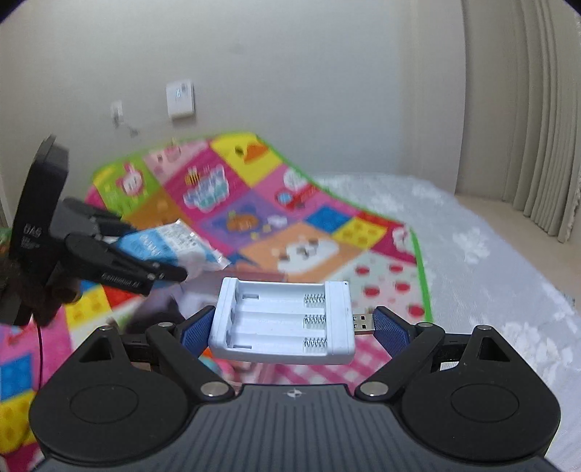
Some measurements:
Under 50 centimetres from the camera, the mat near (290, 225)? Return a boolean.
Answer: false
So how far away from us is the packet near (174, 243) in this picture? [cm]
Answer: 27.7 centimetres
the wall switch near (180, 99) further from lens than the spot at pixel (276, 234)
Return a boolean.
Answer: true
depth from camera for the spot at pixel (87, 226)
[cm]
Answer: 21.5 centimetres
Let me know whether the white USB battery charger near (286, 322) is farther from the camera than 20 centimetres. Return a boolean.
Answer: false
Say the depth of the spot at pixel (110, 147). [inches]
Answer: 46.1 inches
